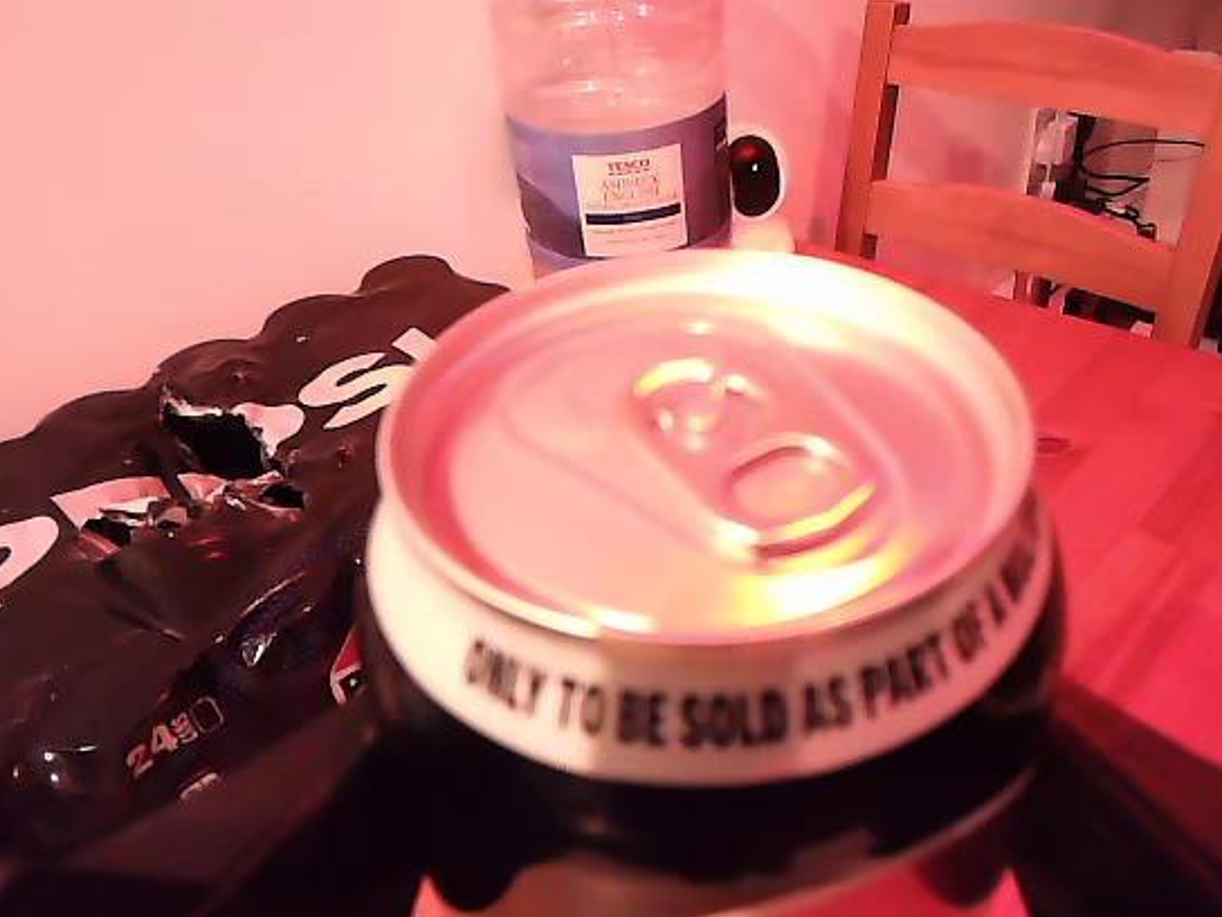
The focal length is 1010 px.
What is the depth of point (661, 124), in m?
0.652
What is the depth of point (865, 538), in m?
0.075
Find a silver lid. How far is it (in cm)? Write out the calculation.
Pixel: (677, 448)
Edges: (380, 448), (1032, 448)
Size in the image = 1032 - 380 = 652 px
True size: about 5.2 cm
Depth = focal length * true size / size in the image = 1010 * 5.2 / 652 = 8.1 cm
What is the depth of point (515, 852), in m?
0.076
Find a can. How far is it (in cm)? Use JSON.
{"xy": [713, 621], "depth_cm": 6.9}
